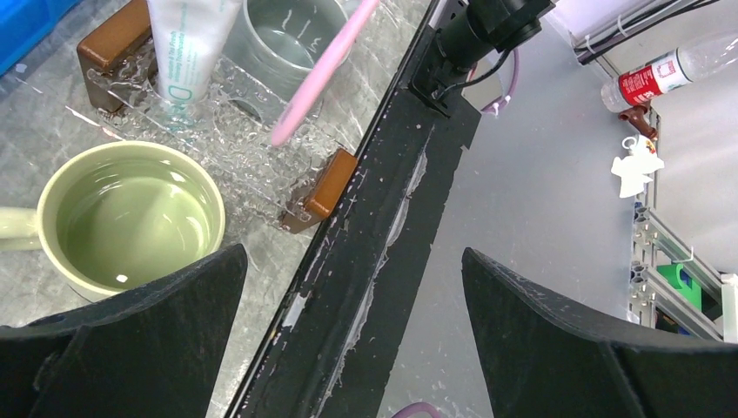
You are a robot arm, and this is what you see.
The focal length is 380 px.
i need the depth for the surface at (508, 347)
10.0 cm.

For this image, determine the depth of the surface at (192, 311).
10.4 cm.

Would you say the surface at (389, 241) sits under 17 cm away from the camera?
No.

